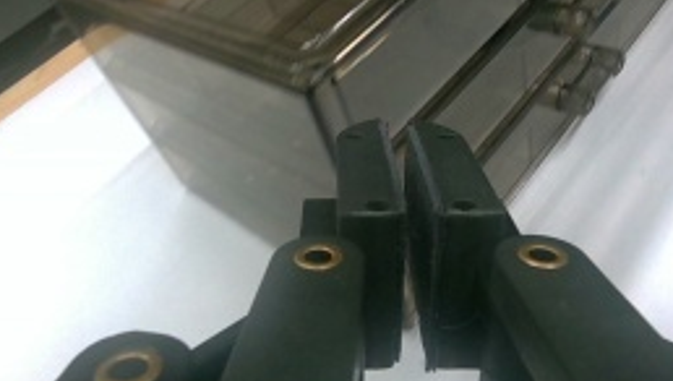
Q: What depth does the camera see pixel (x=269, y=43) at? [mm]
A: Approximately 129 mm.
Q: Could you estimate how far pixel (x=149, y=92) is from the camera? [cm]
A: Estimated at 19.2 cm.
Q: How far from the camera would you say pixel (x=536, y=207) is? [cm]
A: Pixel (x=536, y=207) sits about 20.5 cm away.
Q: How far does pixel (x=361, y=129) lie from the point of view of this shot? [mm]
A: Its depth is about 116 mm.
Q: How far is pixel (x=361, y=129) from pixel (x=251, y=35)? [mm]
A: It comes to 40 mm.
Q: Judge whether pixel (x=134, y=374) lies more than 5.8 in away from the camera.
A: No
